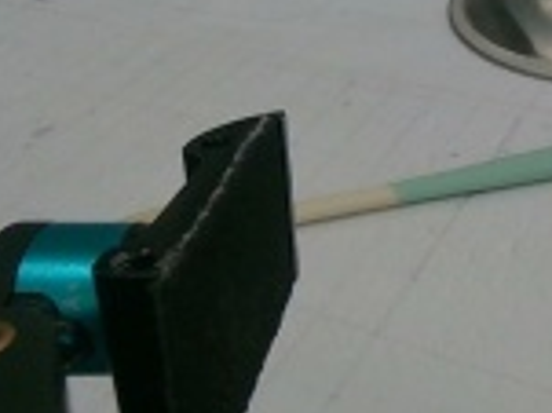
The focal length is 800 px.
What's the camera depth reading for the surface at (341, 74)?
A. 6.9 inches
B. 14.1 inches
B. 14.1 inches
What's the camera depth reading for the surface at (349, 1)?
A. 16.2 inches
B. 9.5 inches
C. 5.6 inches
A. 16.2 inches
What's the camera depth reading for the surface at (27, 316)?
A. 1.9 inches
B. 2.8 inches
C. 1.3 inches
B. 2.8 inches
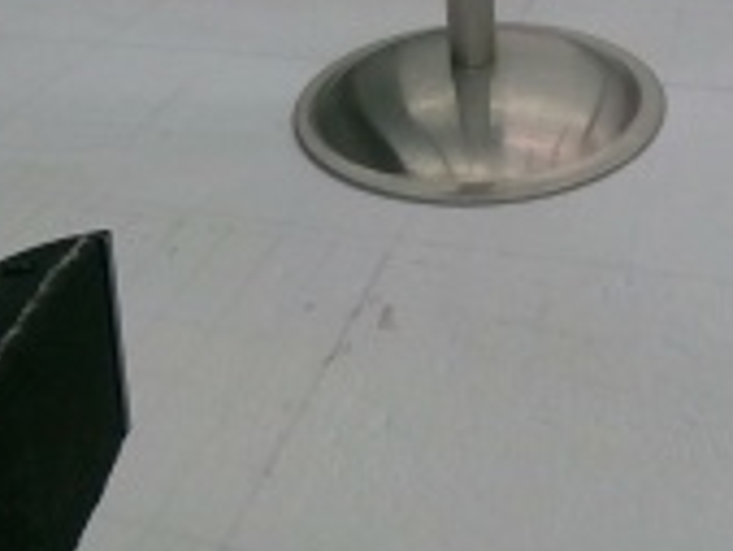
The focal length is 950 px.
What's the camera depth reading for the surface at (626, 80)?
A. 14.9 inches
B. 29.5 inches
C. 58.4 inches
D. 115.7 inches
A. 14.9 inches
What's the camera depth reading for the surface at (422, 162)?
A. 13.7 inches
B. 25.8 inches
A. 13.7 inches
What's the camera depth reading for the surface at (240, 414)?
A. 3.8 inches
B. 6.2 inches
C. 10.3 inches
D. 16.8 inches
C. 10.3 inches
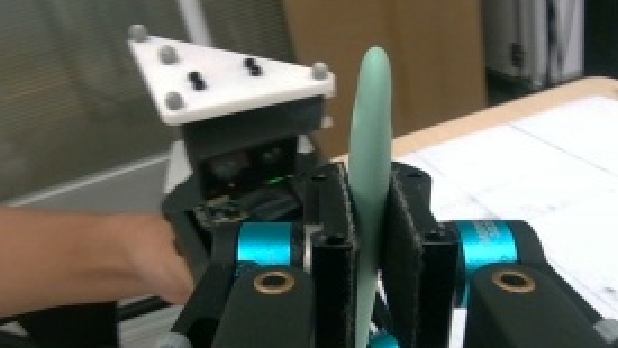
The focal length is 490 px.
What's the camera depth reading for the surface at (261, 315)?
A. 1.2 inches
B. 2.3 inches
B. 2.3 inches
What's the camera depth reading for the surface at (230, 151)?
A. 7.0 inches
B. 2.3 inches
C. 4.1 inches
A. 7.0 inches
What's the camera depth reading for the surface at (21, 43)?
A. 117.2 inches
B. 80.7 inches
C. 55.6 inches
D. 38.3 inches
B. 80.7 inches
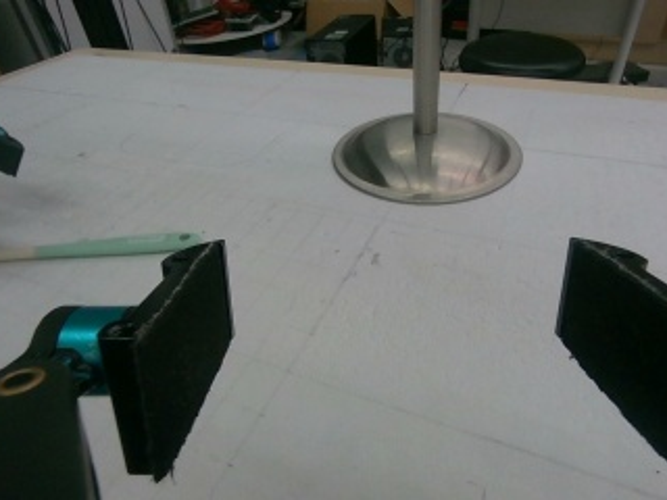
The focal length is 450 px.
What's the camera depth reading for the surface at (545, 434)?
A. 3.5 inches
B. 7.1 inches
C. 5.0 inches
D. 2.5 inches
B. 7.1 inches
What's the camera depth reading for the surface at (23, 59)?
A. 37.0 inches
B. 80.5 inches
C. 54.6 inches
B. 80.5 inches
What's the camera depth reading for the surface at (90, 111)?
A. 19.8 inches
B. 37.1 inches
A. 19.8 inches
